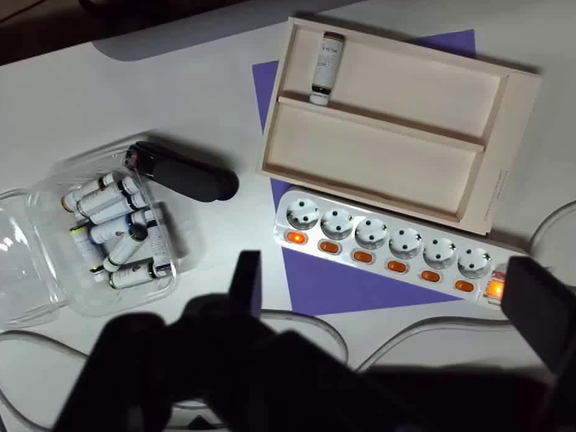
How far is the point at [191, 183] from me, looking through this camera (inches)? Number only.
20.9
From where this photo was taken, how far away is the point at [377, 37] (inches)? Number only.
19.9
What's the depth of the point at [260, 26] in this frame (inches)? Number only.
21.0
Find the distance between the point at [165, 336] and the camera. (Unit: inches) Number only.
4.3
